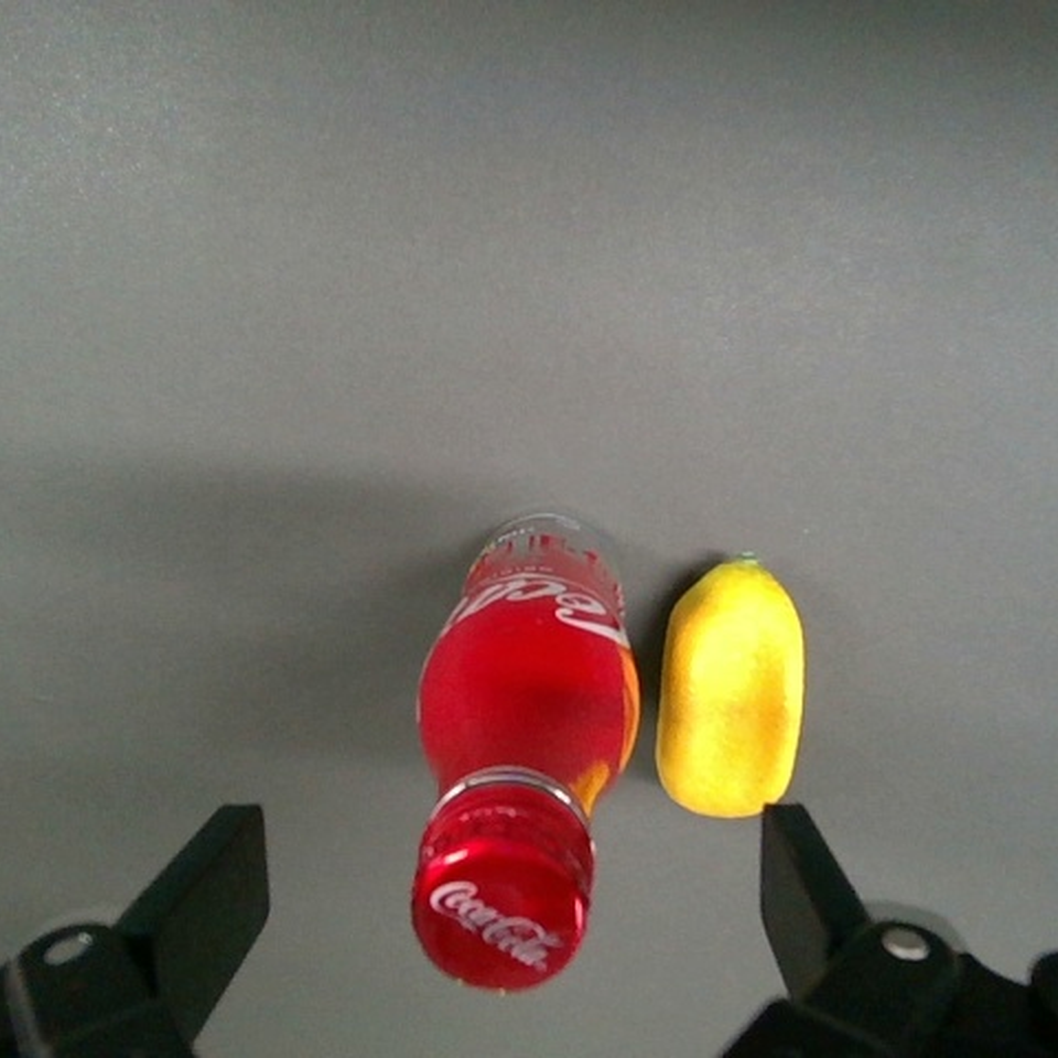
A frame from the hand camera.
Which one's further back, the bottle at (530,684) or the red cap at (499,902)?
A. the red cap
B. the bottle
B.
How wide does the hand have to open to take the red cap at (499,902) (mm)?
23mm.
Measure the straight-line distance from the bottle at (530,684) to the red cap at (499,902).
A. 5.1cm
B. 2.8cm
A.
